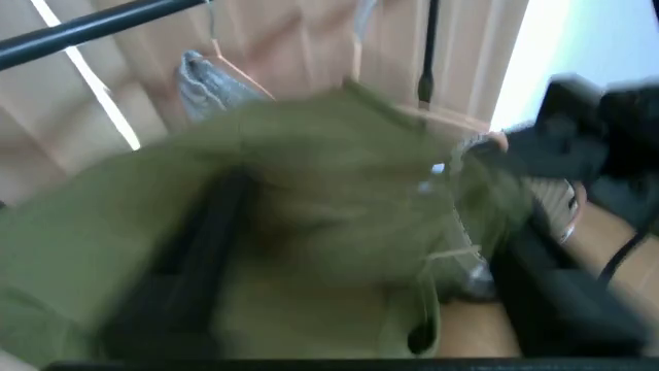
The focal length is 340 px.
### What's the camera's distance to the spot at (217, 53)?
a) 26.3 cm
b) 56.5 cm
b) 56.5 cm

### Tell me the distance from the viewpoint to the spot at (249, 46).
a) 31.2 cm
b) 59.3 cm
b) 59.3 cm

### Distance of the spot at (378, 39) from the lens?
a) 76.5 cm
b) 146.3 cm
a) 76.5 cm

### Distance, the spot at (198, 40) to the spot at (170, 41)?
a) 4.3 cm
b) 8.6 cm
a) 4.3 cm

